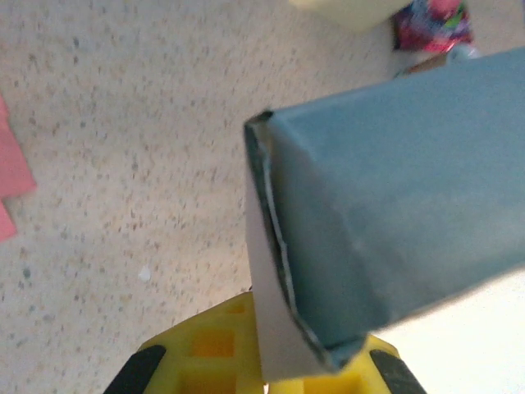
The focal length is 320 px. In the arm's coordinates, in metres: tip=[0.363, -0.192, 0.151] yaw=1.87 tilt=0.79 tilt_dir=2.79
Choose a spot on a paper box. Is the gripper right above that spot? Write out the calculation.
Paper box: at (385, 189)
Spot straight below the gripper: (158, 271)
Gap right in the image ≈ -0.011 m (as if seen from straight overhead; perspective puts the point's pixel right of the landing spot)
Gap up in the image ≈ 0.029 m
Image right, in the arm's axes = (cos(yaw), sin(yaw)) = (cos(1.87), sin(1.87)) = (-0.295, 0.956)
Image up, in the arm's axes = (-sin(yaw), cos(yaw)) = (-0.956, -0.295)
Move = gap right * image right + gap up * image up = -0.011 * (-0.295, 0.956) + 0.029 * (-0.956, -0.295) = (-0.024, -0.019) m
New position = tip + move = (0.363, -0.192) + (-0.024, -0.019) = (0.339, -0.211) m
Length of the move = sqrt((-0.024)^2 + (-0.019)^2) = 0.031 m
Lined up (within 0.02 m)? 0.031 >= 0.02, so no
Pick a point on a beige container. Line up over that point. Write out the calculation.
Beige container: at (358, 16)
Spot straight below the gripper: (158, 271)
Gap right in the image ≈ 0.163 m
Gap up in the image ≈ 0.227 m
Image right, in the arm's axes = (cos(yaw), sin(yaw)) = (cos(1.87), sin(1.87)) = (-0.295, 0.956)
Image up, in the arm's axes = (-sin(yaw), cos(yaw)) = (-0.956, -0.295)
Move = gap right * image right + gap up * image up = 0.163 * (-0.295, 0.956) + 0.227 * (-0.956, -0.295) = (-0.265, 0.089) m
New position = tip + move = (0.363, -0.192) + (-0.265, 0.089) = (0.098, -0.103) m
Length of the move = sqrt((-0.265)^2 + 0.089^2) = 0.280 m
Lined up to begin with (within 0.02 m)? 0.280 >= 0.02, so no
